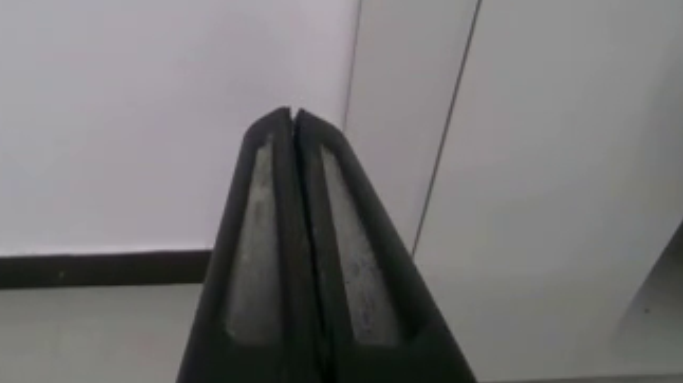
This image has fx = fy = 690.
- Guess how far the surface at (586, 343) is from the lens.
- The range from the camera to the surface at (586, 343) is 70.3 cm.
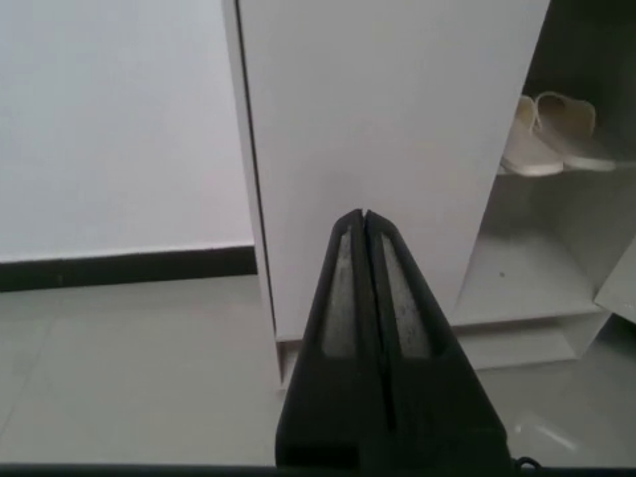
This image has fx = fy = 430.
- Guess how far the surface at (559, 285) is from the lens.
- The range from the camera to the surface at (559, 285) is 56.6 cm.
